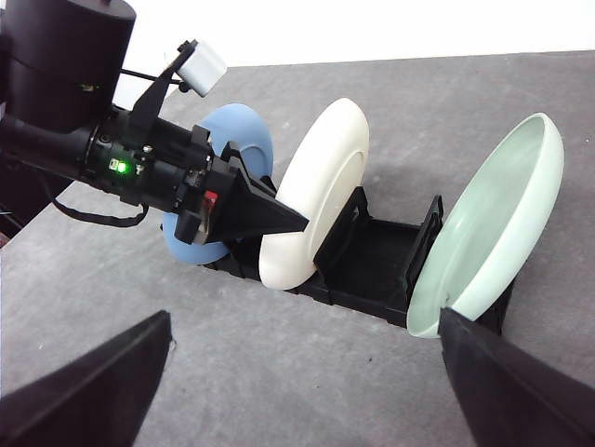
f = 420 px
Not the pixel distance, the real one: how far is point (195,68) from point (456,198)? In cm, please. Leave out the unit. 33
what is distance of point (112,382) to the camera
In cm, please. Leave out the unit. 9
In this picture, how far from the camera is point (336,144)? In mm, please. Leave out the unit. 360
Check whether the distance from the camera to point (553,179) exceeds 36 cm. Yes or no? no
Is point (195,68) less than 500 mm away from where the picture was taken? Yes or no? yes
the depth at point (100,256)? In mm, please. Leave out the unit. 677
